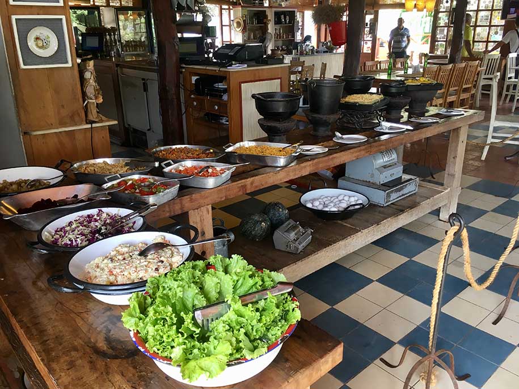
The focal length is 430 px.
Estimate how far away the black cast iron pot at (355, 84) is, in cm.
339.1
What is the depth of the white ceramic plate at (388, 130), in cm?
309.5
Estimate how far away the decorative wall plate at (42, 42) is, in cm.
331.2
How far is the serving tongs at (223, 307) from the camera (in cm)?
95.2
